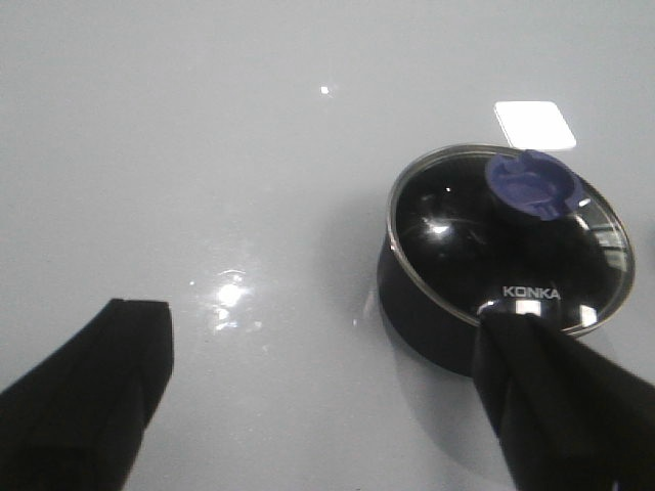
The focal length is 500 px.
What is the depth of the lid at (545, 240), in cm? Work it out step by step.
Physical span ≈ 17.0 cm
Edges: (389, 226), (631, 248)
Span in pixels = √((631 - 389)² + (248 - 226)²) = 243 px
Depth = focal length · physical span / span in pixels = 500 · 17.0 / 243 = 35.0 cm
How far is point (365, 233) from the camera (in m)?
0.45
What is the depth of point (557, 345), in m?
0.09
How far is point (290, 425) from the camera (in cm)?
34.6
